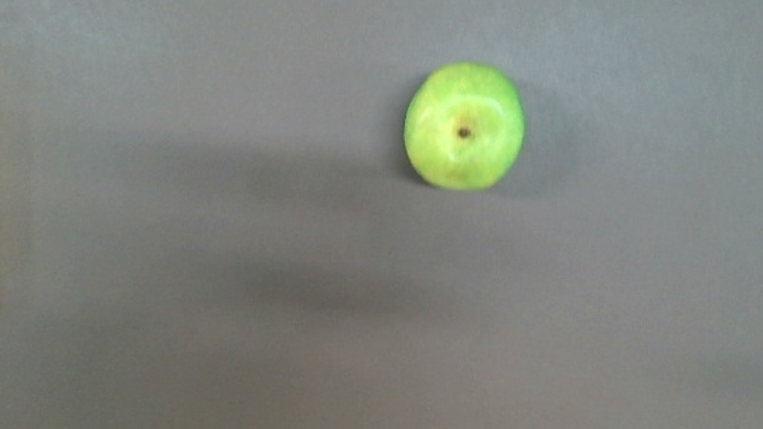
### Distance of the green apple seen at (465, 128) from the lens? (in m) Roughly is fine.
Around 0.33 m

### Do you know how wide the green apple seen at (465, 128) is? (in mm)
Around 72 mm

